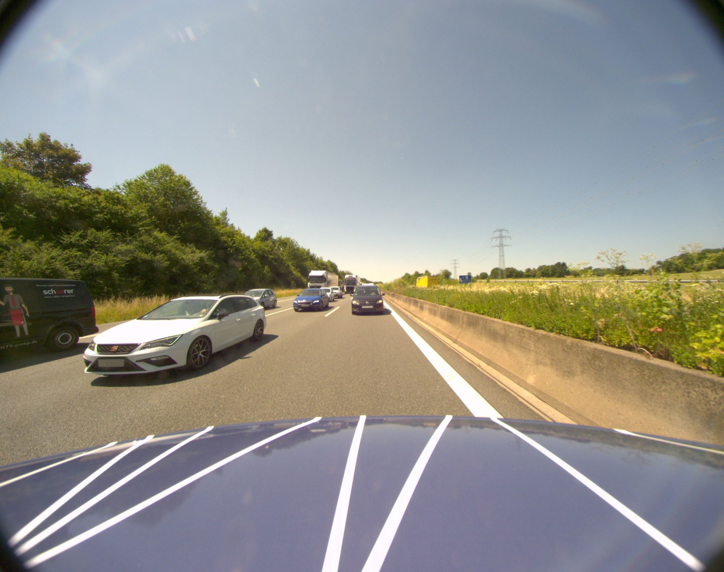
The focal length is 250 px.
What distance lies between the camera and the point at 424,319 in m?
10.9

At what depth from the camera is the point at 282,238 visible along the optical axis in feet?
233

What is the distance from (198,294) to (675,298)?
94.2 ft

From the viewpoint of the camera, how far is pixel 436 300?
10052 mm

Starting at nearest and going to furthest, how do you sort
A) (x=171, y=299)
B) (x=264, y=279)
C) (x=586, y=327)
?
(x=586, y=327), (x=171, y=299), (x=264, y=279)

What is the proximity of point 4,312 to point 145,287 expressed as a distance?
16.6 m

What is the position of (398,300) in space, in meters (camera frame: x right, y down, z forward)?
(3.02, 1.02, 21.91)

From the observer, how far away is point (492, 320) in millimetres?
5434

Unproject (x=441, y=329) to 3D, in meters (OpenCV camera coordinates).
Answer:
(2.56, 1.34, 8.35)

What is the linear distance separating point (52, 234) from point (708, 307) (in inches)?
1119

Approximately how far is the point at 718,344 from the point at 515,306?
14.2 feet

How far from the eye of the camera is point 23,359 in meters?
6.58

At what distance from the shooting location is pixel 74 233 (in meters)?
17.2

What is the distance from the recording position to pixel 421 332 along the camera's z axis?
9.06 meters

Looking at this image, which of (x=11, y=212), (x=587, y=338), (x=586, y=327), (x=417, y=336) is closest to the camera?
(x=587, y=338)

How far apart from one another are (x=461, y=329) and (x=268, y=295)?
16392mm

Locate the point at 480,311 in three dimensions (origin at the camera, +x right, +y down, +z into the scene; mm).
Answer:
(2674, 512, 5793)

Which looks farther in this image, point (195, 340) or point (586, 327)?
point (195, 340)

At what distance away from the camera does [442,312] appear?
856cm

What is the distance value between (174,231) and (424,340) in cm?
3053

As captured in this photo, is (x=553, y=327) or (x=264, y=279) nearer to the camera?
(x=553, y=327)

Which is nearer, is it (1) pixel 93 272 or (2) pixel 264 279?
(1) pixel 93 272

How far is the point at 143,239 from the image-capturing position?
2008cm
